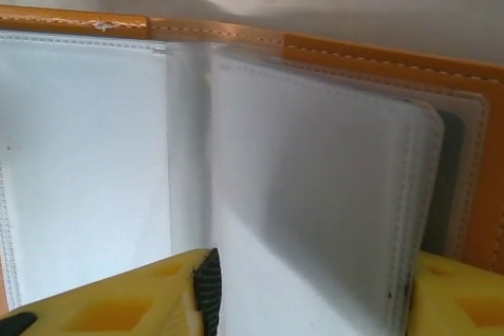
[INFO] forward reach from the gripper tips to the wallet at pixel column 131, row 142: 2.9 centimeters.
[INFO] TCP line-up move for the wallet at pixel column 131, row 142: 4.7 centimeters left, 1.6 centimeters up.
